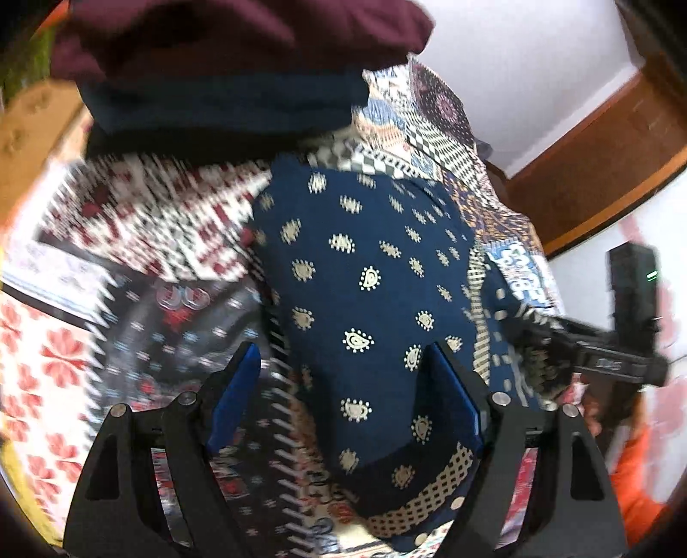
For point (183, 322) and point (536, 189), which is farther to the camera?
point (536, 189)

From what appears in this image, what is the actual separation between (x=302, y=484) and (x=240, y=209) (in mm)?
187

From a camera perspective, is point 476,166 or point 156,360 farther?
point 476,166

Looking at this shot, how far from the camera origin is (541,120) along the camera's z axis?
130.0 centimetres

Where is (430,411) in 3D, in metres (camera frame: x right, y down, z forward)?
(0.036, 0.056, 0.096)

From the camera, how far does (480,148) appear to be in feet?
4.340

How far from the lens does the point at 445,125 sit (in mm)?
542

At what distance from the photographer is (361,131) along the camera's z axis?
289 mm

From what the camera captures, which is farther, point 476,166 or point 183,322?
point 476,166

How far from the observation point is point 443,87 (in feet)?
1.876

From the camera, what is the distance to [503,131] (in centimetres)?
147.1

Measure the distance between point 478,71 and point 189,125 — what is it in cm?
167.3

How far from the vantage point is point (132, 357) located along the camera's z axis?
115 mm

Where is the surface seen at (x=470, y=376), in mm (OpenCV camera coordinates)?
(46, 36, 84)

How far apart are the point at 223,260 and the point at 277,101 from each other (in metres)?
0.131

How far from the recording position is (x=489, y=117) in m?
1.367

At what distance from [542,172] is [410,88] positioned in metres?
1.804
